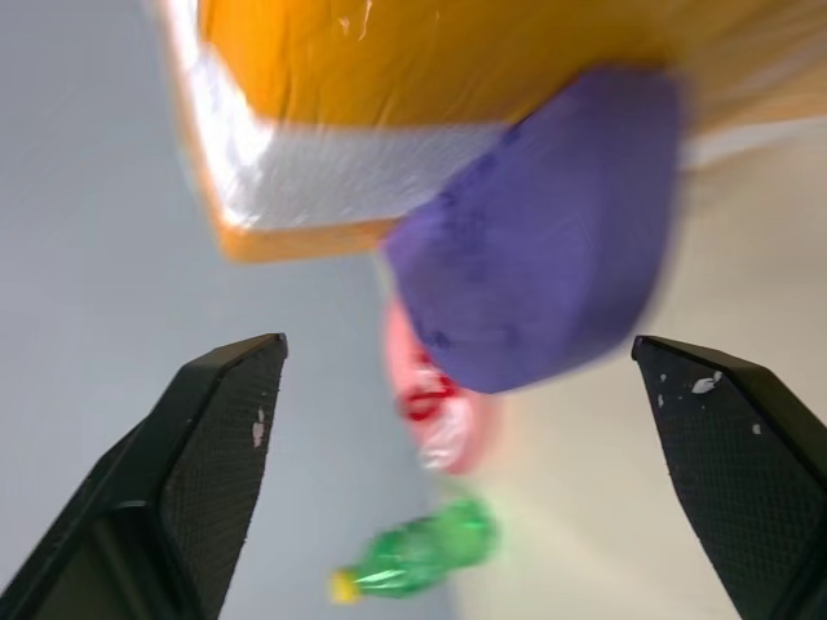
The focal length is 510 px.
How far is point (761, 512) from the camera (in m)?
0.07
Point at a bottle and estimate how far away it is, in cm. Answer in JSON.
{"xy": [411, 556], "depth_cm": 46.0}
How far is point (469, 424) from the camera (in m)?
0.48
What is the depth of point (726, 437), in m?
0.08
